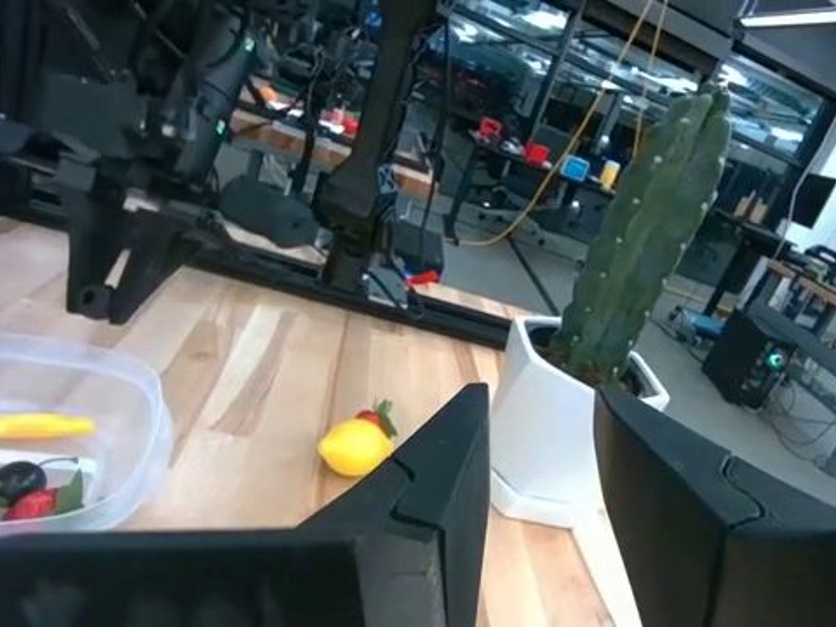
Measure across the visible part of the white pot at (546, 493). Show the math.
Real span ≈ 17.5 cm
Edge pixels: (541, 317), (546, 522)
Span in the image = sqrt((546 - 541)^2 + (522 - 317)^2) = 205 px
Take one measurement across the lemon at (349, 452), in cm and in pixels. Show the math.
Real span ≈ 4.3 cm
Edge pixels: (333, 469), (375, 427)
Span in the image = sqrt((375 - 333)^2 + (469 - 427)^2) = 59 px
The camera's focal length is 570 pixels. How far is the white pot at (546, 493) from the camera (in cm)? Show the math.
Depth = focal length * real span / span in the image = 570 * 17.5 / 205 = 48.7 cm
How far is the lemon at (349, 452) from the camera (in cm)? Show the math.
Depth = focal length * real span / span in the image = 570 * 4.3 / 59 = 41.5 cm
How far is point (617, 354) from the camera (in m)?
0.47
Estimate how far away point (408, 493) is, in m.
0.06
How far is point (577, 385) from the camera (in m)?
0.42
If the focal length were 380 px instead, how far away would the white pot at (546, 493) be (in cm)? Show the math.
Depth = focal length * real span / span in the image = 380 * 17.5 / 205 = 32.4 cm
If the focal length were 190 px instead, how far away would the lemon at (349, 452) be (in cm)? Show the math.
Depth = focal length * real span / span in the image = 190 * 4.3 / 59 = 13.8 cm
